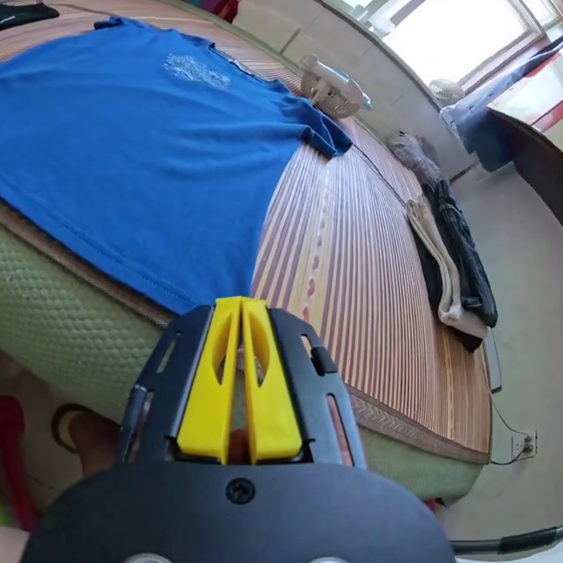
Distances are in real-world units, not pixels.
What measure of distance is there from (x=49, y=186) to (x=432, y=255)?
992 millimetres

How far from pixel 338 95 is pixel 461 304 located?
3.472ft

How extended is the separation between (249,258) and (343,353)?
0.625 ft

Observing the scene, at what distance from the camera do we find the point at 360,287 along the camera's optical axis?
454 millimetres

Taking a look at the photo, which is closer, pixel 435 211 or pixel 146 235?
pixel 146 235

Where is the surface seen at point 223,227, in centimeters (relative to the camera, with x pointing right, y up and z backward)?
(-7.4, 7.1, -31.1)

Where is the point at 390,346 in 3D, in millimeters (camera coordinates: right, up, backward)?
(211, -120, -439)

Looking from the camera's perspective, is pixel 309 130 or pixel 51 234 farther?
pixel 309 130

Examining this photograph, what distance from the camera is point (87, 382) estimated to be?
19.5 cm

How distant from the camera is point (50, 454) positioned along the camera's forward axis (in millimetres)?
409

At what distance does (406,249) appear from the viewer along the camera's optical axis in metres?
0.740

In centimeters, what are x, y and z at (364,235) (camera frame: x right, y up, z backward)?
(19.7, 11.0, -56.7)

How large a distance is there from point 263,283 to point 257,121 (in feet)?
1.365

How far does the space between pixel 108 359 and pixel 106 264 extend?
0.311 ft

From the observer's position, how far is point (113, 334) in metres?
0.195

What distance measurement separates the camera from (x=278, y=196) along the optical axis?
425 mm

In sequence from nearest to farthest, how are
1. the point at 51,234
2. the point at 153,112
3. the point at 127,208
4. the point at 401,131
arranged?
the point at 51,234 < the point at 127,208 < the point at 153,112 < the point at 401,131

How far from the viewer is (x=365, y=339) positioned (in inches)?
15.51

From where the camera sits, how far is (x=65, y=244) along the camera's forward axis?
177mm

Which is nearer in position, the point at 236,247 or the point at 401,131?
the point at 236,247

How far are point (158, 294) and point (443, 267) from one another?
33.10 inches

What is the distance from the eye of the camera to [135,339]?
0.204 m

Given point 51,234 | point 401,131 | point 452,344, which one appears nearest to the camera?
point 51,234
